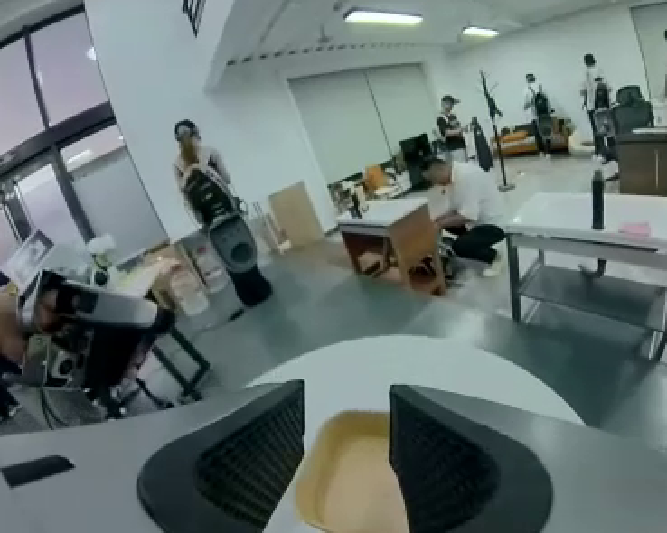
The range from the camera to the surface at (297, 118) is 12 ft.
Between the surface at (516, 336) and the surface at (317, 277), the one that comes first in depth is the surface at (516, 336).
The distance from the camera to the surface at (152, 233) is 11 ft.
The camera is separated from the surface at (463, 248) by 6 ft.
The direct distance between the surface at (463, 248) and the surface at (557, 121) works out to 16 ft.
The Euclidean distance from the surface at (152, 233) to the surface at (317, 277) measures 8 ft.
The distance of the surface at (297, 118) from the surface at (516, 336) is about 13 ft.
